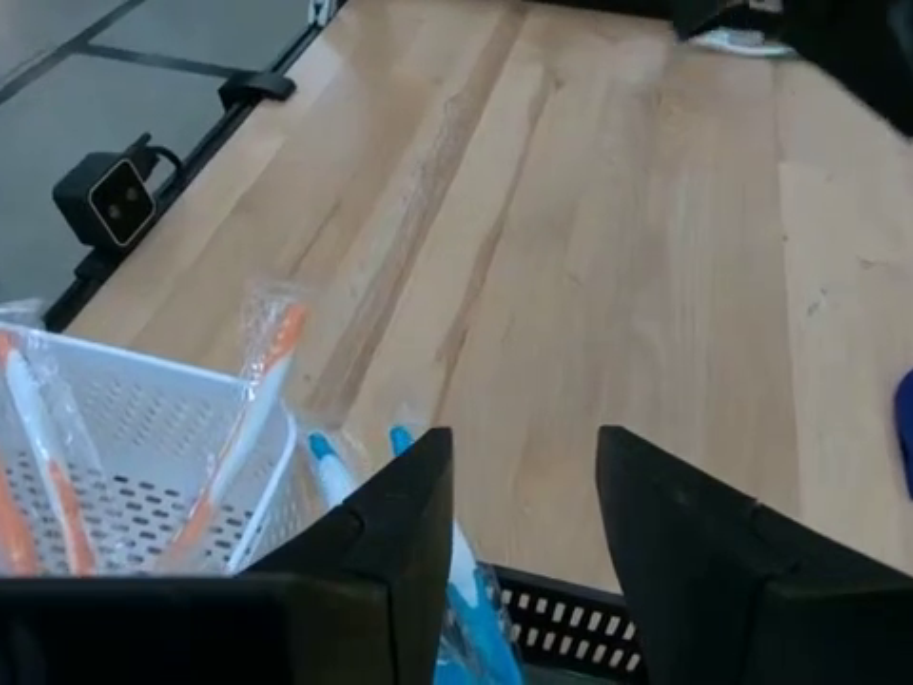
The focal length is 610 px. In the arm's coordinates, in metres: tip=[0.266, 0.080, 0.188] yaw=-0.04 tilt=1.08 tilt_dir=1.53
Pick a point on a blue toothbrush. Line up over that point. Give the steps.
Blue toothbrush: pixel (474, 611)
Where the gripper would land: (499, 660)
Offset right in the picture ≈ -0.009 m
Offset up in the picture ≈ 0.015 m
Picture right, in the arm's axes = (cos(yaw), sin(yaw)) = (cos(-0.04), sin(-0.04)) = (0.999, -0.040)
Picture up, in the arm's axes = (-sin(yaw), cos(yaw)) = (0.040, 0.999)
Move = offset right · picture right + offset up · picture up = -0.009 · (0.999, -0.040) + 0.015 · (0.040, 0.999) = (-0.008, 0.015) m
New position = tip + move = (0.266, 0.080) + (-0.008, 0.015) = (0.258, 0.095) m
Distance to move = √((-0.008)² + 0.015²) = 0.017 m
Lined up to begin with (within 0.02 m)? 0.017 < 0.02, so yes
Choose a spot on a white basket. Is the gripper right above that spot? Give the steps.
White basket: pixel (158, 406)
Where the gripper would land: (499, 660)
Offset right in the picture ≈ -0.143 m
Offset up in the picture ≈ 0.095 m
Picture right, in the arm's axes = (cos(yaw), sin(yaw)) = (cos(-0.04), sin(-0.04)) = (0.999, -0.040)
Picture up, in the arm's axes = (-sin(yaw), cos(yaw)) = (0.040, 0.999)
Move = offset right · picture right + offset up · picture up = -0.143 · (0.999, -0.040) + 0.095 · (0.040, 0.999) = (-0.139, 0.101) m
New position = tip + move = (0.266, 0.080) + (-0.139, 0.101) = (0.127, 0.181) m
Distance to move = √((-0.139)² + 0.101²) = 0.172 m
Lined up (within 0.02 m)? 0.172 ≥ 0.02, so no
